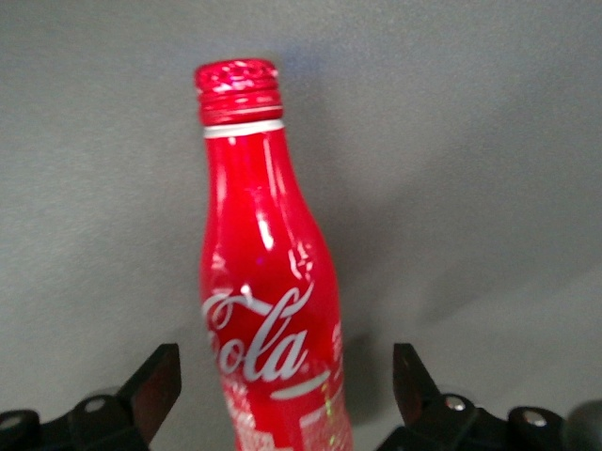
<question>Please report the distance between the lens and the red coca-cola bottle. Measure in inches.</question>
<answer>4.6</answer>
